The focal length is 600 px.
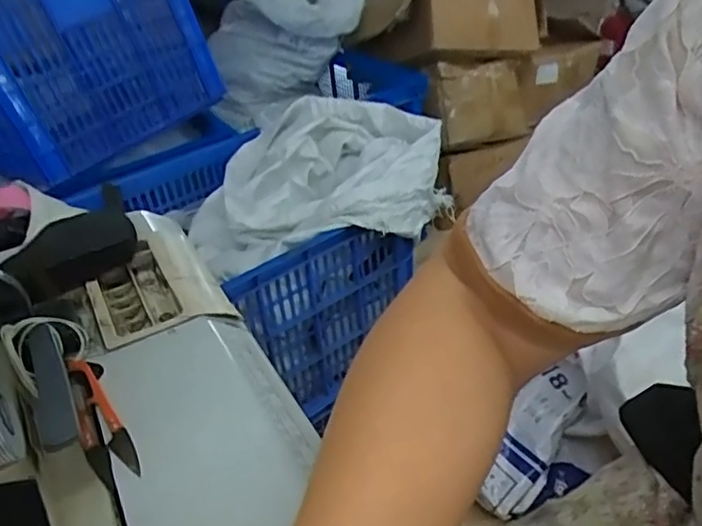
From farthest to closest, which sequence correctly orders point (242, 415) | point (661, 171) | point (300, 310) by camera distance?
point (300, 310), point (242, 415), point (661, 171)

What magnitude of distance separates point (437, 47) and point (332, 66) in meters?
0.417

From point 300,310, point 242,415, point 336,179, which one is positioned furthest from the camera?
point 336,179

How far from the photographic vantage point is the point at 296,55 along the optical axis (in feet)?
5.579

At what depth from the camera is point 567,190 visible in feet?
0.873

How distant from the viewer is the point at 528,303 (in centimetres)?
27.7

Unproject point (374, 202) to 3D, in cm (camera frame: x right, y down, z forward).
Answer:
(3.2, -8.2, 81.6)

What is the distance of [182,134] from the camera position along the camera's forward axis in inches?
54.06

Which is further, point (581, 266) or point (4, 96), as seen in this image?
point (4, 96)

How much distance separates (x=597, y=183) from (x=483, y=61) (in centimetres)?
141.0

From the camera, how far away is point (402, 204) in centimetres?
82.8

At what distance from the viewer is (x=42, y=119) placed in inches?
43.57

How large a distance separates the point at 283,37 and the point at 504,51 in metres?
0.596

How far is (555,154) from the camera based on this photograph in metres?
0.279

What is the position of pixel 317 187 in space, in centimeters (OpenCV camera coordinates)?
(-5.2, -11.9, 94.5)

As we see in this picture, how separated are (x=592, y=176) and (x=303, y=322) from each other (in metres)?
0.626

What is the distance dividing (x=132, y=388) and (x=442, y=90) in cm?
133.5

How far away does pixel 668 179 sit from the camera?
0.233 m

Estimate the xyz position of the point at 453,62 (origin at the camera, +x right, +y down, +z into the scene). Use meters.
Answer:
(0.259, -0.503, 1.518)

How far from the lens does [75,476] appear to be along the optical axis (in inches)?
14.12

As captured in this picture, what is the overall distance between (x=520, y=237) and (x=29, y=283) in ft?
1.259

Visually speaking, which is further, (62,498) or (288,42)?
(288,42)

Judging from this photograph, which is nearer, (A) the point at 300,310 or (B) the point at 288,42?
(A) the point at 300,310
